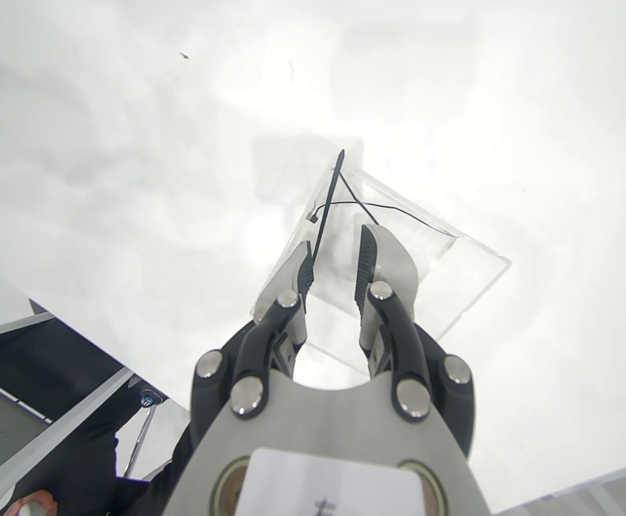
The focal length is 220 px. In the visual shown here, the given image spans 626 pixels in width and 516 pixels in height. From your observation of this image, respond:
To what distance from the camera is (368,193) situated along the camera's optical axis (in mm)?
134

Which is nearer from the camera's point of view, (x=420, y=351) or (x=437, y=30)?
(x=420, y=351)

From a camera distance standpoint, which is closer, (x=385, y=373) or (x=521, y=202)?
(x=385, y=373)

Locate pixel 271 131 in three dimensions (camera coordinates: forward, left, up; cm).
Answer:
(12.8, 3.5, 6.5)

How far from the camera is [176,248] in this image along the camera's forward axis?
157mm

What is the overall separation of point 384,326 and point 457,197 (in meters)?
0.096

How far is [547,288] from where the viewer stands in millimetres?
142

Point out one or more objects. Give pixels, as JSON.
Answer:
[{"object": "clear block", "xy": [470, 279]}, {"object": "zip tie", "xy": [326, 206]}]

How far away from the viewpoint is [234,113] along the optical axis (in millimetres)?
126

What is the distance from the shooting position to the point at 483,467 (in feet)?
0.648

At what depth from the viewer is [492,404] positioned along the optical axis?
0.176 meters

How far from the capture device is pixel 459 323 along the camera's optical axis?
0.156 meters

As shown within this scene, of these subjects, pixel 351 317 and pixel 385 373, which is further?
pixel 351 317

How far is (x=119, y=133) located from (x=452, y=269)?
22.9cm

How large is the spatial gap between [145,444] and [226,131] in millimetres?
2163

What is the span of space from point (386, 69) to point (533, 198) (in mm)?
110

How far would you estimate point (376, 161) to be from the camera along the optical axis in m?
0.128

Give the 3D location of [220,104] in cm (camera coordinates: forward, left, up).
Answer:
(12.6, 6.4, 7.9)
